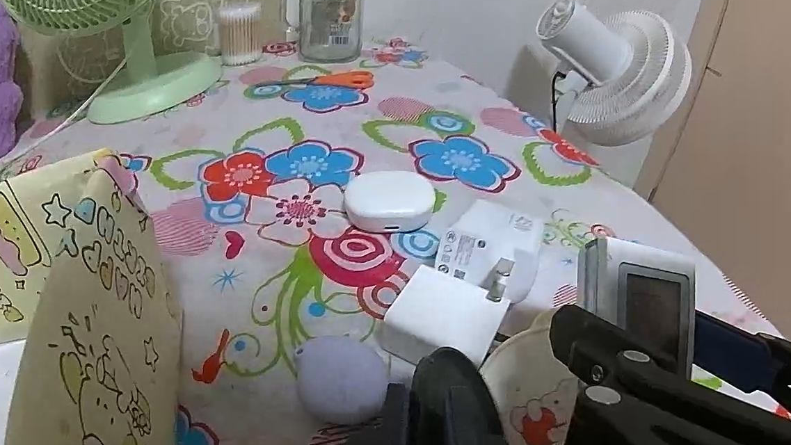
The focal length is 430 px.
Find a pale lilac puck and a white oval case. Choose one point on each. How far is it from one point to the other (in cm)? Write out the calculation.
Pale lilac puck: at (342, 381), depth ≈ 16.9 cm
White oval case: at (389, 202), depth ≈ 24.4 cm
Difference in the image plane ≈ 8.8 cm
Depth difference = 24.4 - 16.9 = 7.5 cm
Straight-line distance = √(difference in the image plane² + depth difference²) = √(8.8² + 7.5²) = 11.6 cm
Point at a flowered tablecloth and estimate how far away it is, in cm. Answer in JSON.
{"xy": [276, 245], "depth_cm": 23.4}
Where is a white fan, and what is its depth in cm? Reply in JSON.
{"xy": [621, 76], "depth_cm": 61.2}
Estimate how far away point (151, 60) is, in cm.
36.6
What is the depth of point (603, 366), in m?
0.102
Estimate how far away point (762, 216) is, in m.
0.857
